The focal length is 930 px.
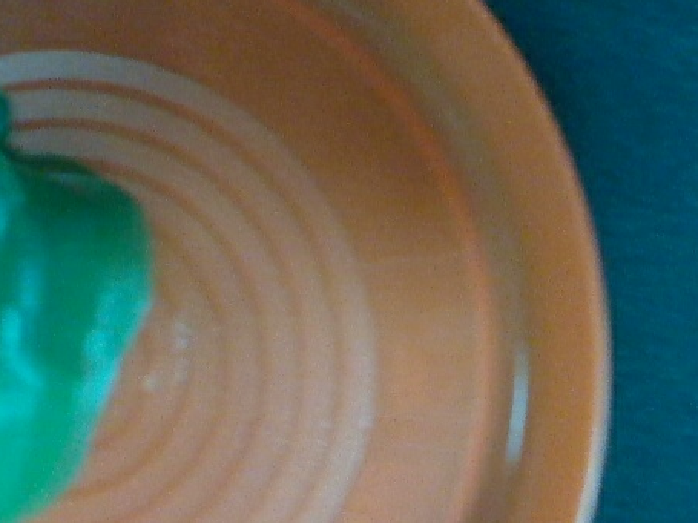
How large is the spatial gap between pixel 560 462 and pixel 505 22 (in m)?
0.077

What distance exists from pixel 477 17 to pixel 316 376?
0.067m

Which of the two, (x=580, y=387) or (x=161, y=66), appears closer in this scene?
(x=580, y=387)

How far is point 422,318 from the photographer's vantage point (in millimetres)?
163

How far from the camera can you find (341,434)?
6.45 inches

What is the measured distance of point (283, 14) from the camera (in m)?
0.166

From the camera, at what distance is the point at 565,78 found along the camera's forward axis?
165 mm

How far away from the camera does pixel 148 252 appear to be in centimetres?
15.1

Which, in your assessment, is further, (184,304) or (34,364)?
(184,304)

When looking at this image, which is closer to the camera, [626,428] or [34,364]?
[34,364]

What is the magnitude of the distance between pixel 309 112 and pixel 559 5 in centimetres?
4.8

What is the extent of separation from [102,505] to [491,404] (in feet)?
0.233

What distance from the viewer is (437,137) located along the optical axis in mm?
161

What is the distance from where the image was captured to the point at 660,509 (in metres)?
0.163

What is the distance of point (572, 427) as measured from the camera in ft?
0.482

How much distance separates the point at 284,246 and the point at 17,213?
5.1 centimetres

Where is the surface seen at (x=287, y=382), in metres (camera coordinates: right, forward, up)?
(-0.011, 0.165, -0.022)

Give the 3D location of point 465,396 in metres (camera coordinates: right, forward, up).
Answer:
(0.020, 0.160, -0.023)

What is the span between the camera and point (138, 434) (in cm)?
16.6

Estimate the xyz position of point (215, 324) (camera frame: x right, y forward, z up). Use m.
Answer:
(-0.024, 0.166, -0.011)
